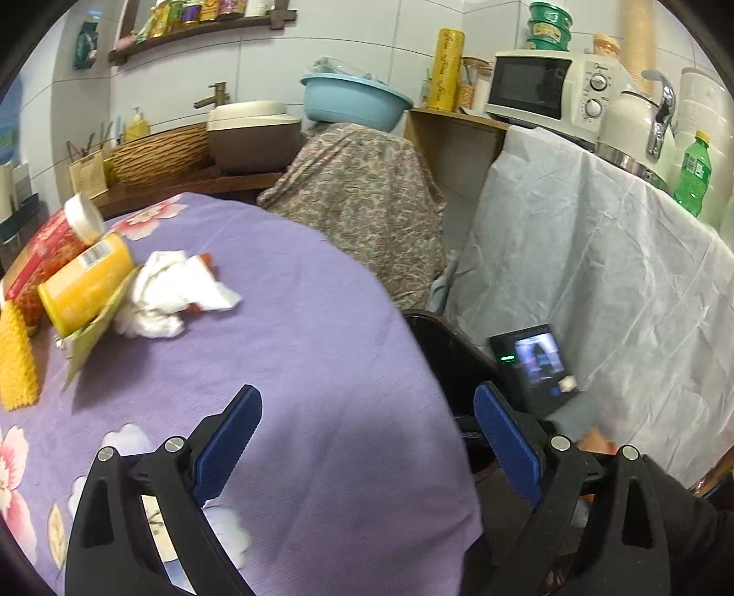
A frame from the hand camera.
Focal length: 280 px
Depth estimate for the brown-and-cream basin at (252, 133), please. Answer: about 50.5 centimeters
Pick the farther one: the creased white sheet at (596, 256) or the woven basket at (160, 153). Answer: the woven basket
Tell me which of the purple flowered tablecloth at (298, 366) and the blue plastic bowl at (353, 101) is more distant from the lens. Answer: the blue plastic bowl
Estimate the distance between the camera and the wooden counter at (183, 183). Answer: about 54.6 centimeters
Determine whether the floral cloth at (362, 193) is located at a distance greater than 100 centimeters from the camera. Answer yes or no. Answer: no
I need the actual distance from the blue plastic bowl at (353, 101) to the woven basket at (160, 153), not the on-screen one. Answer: about 52.4 centimeters
